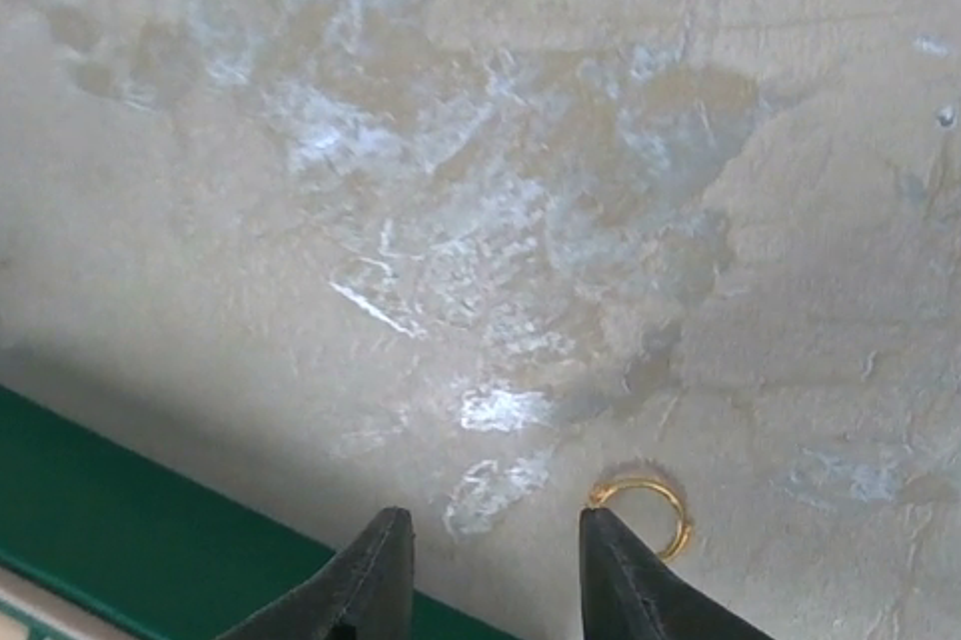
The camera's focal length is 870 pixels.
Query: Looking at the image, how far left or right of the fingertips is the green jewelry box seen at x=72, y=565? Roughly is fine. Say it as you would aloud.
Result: Left three inches
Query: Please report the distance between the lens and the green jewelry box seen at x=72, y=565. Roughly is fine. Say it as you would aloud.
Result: Seven inches
